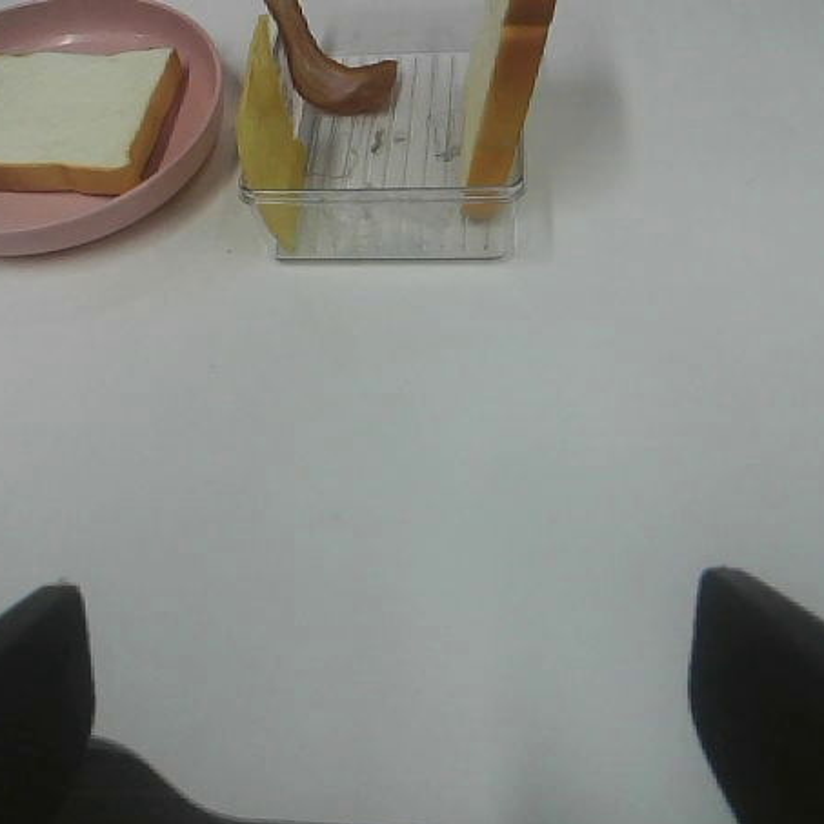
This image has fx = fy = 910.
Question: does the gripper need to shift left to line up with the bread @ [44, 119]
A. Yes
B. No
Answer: A

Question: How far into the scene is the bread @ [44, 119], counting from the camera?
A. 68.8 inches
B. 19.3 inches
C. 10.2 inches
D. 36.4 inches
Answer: B

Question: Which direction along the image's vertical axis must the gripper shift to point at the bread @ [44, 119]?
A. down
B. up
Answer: B

